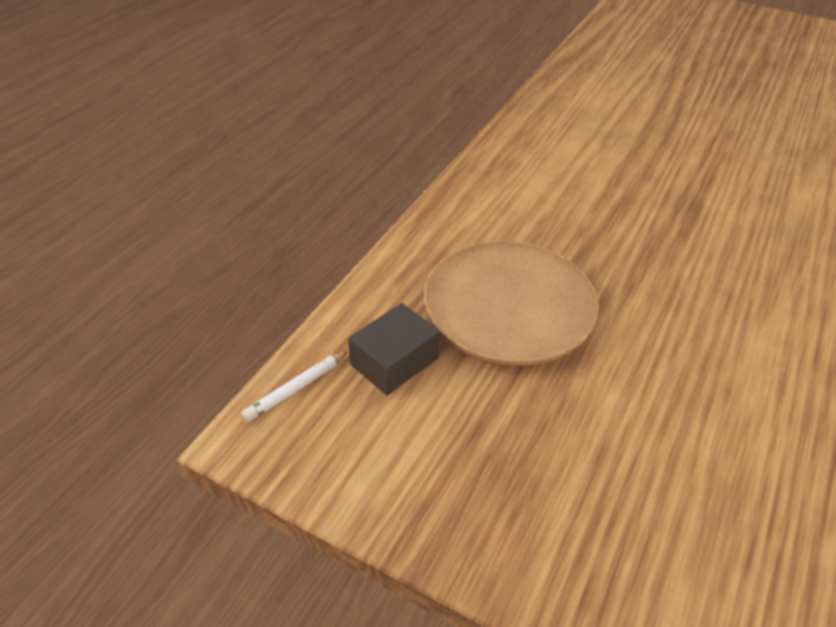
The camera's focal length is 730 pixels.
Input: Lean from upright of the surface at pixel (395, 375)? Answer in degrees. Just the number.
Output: 0
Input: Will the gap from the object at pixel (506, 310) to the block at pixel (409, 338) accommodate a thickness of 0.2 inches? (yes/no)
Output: yes
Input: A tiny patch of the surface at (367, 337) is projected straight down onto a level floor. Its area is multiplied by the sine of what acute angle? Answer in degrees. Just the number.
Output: 90
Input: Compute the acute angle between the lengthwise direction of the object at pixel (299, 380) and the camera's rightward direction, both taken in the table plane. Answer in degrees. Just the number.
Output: 43
